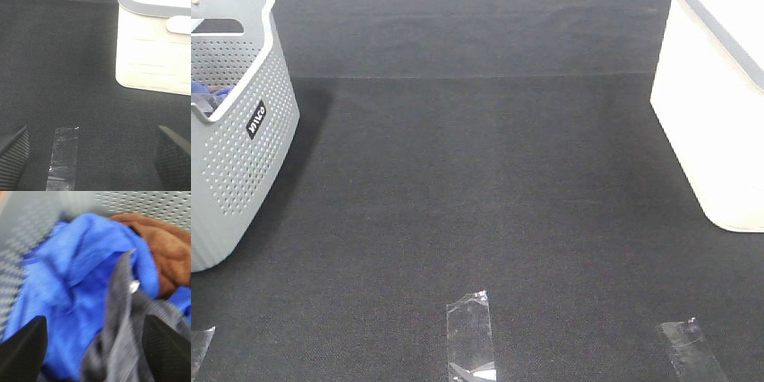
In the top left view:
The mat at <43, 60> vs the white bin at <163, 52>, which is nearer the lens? white bin
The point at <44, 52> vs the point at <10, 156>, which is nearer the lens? point at <10, 156>
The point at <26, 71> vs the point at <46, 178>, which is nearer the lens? point at <46, 178>
